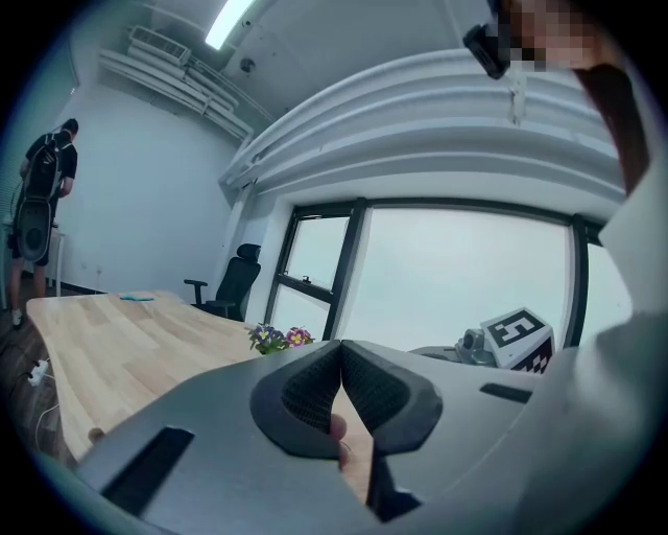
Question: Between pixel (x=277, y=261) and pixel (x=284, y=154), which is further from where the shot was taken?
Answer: Pixel (x=277, y=261).

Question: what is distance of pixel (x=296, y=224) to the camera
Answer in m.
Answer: 1.83 m.

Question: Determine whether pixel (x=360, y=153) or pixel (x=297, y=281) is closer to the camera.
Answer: Pixel (x=360, y=153).

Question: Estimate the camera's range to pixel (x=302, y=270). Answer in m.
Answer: 1.67 m.

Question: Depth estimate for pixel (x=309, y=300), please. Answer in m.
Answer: 1.51 m.

